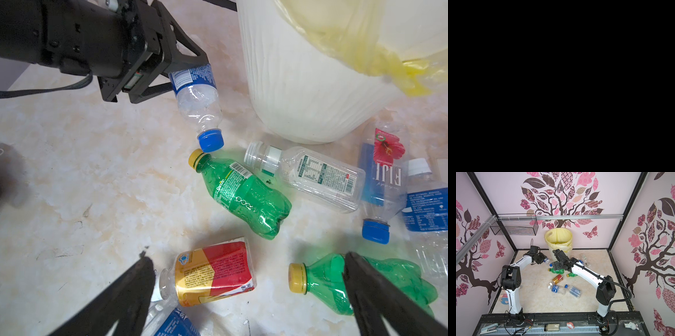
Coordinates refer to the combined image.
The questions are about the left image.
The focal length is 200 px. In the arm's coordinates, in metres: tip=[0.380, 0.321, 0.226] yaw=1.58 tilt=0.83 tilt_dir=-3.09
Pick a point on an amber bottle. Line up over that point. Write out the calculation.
Amber bottle: at (216, 270)
Spot straight below the gripper: (252, 243)
Offset right in the picture ~ -0.041 m
Offset up in the picture ~ -0.026 m
Picture right, in the arm's axes = (cos(yaw), sin(yaw)) = (cos(1.58), sin(1.58)) = (-0.009, 1.000)
Picture up, in the arm's axes = (-sin(yaw), cos(yaw)) = (-1.000, -0.009)
Move = offset right * picture right + offset up * picture up = -0.041 * (-0.009, 1.000) + (-0.026) * (-1.000, -0.009) = (0.026, -0.041) m
Target = tip + move = (0.380, 0.321) + (0.026, -0.041) = (0.406, 0.280) m
Length of the move = sqrt(0.026**2 + (-0.041)**2) = 0.049 m
Lined up to begin with (within 0.02 m)? 0.049 >= 0.02, so no
